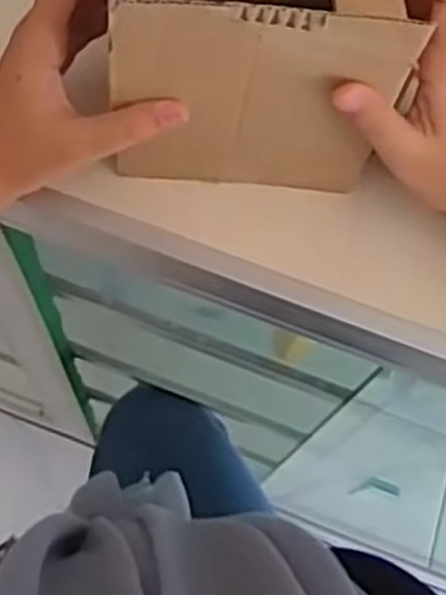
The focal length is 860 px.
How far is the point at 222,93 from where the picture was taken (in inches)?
15.11

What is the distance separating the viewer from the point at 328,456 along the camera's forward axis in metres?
1.442

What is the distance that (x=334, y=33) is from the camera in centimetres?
33.6

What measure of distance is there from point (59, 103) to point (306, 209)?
0.157 meters

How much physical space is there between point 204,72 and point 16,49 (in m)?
0.099

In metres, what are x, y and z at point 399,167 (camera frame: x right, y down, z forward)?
(0.083, -0.062, 0.404)

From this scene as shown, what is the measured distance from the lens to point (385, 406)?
1468 millimetres

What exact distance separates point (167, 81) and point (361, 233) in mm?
162

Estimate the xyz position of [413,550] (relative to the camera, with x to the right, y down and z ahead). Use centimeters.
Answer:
(29.8, 38.7, 145.8)

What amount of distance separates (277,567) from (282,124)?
19.0cm

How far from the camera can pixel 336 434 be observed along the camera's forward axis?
144.9 centimetres

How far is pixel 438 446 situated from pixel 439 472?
4.0 cm

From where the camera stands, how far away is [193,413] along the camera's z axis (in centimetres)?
94.4

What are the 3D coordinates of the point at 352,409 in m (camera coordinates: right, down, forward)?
(0.210, 0.174, 1.463)

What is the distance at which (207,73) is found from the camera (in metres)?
0.369

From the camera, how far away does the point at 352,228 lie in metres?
0.487

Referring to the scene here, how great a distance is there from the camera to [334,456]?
4.744 feet
